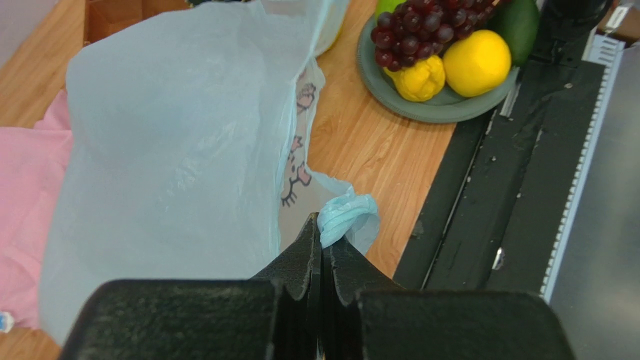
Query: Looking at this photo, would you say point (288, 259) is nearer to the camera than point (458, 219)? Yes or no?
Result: Yes.
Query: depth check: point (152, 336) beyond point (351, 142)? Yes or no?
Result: No.
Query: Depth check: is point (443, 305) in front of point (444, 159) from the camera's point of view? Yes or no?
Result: Yes.
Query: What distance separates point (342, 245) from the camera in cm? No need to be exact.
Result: 11
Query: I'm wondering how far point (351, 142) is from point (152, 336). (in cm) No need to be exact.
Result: 42
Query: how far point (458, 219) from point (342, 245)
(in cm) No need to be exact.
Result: 33
